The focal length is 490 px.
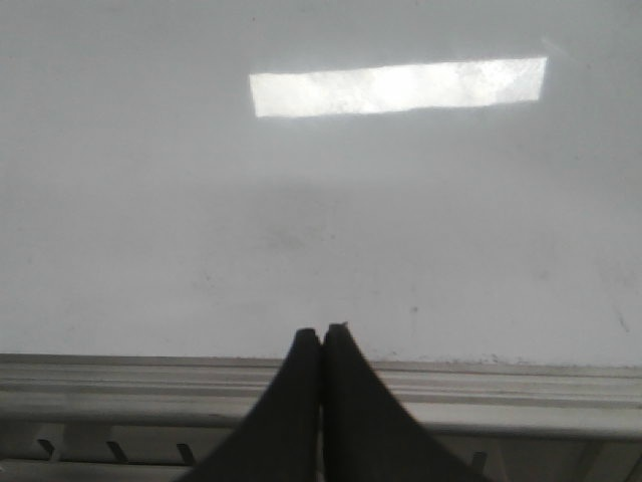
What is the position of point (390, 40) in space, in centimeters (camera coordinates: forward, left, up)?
(22.6, -3.0, 8.7)

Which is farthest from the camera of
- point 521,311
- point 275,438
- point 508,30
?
point 508,30

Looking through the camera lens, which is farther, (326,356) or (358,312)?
(358,312)

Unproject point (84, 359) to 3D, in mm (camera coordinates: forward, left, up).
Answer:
(202, 98, -53)

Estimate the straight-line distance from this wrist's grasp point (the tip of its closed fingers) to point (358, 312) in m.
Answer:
0.090

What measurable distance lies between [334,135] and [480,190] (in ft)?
0.227

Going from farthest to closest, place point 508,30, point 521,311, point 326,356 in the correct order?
point 508,30
point 521,311
point 326,356

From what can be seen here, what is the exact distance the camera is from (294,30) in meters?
0.226

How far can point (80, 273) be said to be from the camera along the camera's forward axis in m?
0.210

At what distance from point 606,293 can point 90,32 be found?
250 mm

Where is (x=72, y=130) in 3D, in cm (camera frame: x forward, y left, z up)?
(22.0, 11.2, 4.5)

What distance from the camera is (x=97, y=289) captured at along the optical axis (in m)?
0.208

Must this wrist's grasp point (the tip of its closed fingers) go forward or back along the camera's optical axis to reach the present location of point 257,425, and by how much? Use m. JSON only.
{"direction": "back", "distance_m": 0.042}

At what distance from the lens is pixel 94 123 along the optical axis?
0.221 m

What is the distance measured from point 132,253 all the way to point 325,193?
87 mm

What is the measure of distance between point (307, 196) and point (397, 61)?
0.245 ft

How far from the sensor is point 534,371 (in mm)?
200

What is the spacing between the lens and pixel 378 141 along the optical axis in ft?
0.723

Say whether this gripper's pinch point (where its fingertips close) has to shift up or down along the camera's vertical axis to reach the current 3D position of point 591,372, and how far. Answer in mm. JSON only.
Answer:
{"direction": "down", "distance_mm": 25}

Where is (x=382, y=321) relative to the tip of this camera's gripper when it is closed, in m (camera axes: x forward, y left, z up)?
(0.087, -0.023, -0.006)

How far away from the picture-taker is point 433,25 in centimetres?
22.7

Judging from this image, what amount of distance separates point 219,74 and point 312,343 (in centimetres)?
16.0

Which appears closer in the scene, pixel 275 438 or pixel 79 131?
pixel 275 438

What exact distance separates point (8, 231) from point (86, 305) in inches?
1.91

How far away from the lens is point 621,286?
0.669 feet

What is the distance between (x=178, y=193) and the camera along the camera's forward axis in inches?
8.53
